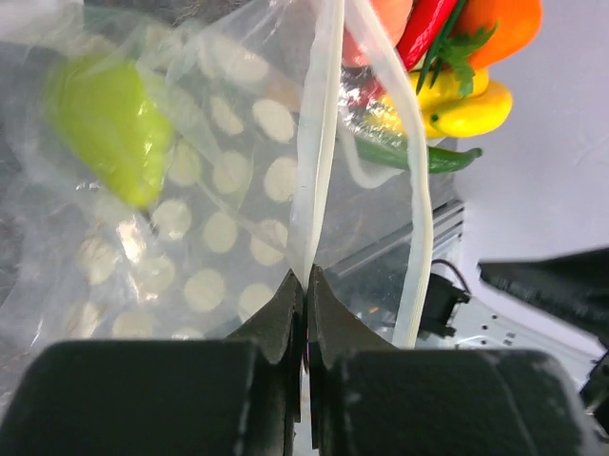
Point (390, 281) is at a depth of 61 cm.
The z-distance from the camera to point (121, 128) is 25 cm.
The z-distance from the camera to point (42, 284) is 28 cm.
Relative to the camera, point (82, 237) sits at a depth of 28 cm.
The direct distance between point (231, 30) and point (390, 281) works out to 44 cm.
